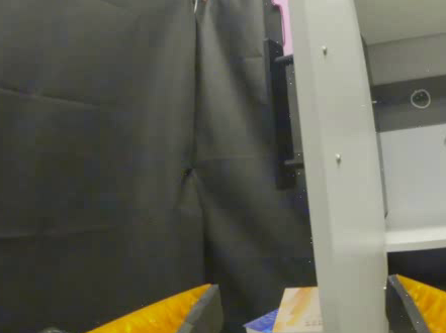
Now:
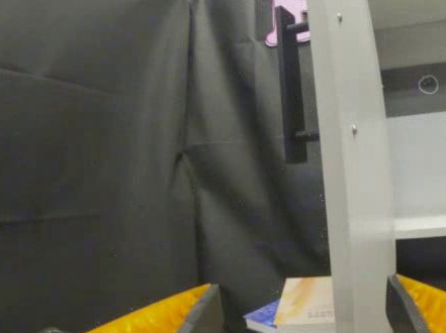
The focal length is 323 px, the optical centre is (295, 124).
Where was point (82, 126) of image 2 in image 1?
[86, 142]
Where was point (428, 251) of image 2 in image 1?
[419, 263]
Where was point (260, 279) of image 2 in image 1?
[264, 290]
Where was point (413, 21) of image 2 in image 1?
[405, 36]
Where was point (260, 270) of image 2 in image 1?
[265, 283]
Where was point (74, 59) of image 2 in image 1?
[76, 76]
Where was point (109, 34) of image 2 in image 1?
[110, 51]
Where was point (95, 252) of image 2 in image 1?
[101, 264]
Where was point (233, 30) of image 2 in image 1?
[241, 44]
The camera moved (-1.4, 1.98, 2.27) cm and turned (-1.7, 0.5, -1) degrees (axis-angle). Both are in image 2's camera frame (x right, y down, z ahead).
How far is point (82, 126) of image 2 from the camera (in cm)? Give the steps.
In image 1: (86, 142)
Lens distortion: too large to triangulate
Estimated depth ≈ 79.4 cm
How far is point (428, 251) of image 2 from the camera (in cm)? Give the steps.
In image 1: (419, 263)
Lens distortion: too large to triangulate
Estimated depth ≈ 60.8 cm
